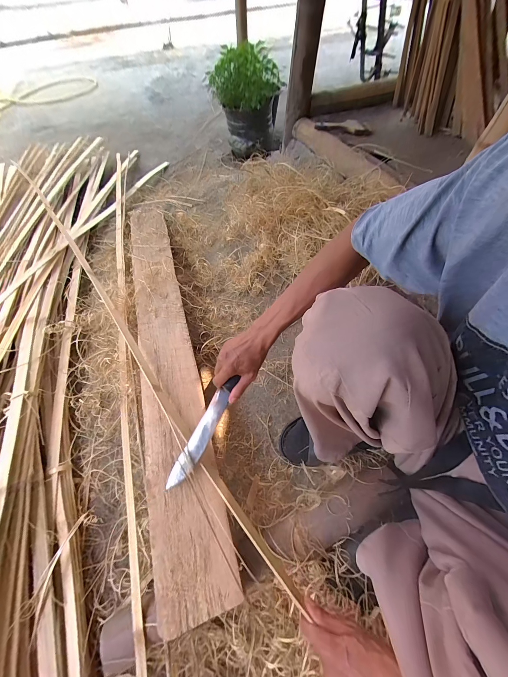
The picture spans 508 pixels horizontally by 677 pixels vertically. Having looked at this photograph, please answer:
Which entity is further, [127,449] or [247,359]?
[127,449]

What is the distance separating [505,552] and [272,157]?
1420 mm

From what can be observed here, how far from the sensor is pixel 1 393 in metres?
0.564

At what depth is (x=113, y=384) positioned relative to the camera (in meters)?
0.594

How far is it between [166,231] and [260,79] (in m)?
0.759

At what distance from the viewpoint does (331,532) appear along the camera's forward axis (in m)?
0.439

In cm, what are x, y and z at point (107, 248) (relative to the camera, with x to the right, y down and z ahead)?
(-51.7, -31.8, 88.3)

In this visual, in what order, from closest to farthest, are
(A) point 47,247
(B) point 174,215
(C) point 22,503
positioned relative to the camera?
1. (C) point 22,503
2. (A) point 47,247
3. (B) point 174,215

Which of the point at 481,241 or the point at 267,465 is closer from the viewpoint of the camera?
the point at 481,241

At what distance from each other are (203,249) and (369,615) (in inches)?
39.30

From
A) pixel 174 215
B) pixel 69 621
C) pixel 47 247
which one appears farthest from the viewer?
pixel 174 215

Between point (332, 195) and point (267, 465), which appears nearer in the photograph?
point (267, 465)

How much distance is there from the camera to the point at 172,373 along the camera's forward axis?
1.864ft

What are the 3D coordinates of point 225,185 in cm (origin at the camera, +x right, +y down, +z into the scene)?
(-12.6, -66.7, 108.9)

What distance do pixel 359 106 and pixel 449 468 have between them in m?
1.332

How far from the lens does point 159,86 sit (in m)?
1.774

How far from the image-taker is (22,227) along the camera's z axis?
2.720 ft

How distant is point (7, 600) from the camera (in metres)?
0.398

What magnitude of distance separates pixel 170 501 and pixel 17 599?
0.912 ft

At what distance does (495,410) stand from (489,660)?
18.2 cm

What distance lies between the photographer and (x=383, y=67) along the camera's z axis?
1068 millimetres

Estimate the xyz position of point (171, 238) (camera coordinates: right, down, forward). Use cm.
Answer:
(-29.3, -35.2, 88.6)

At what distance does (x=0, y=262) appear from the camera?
29.81 inches
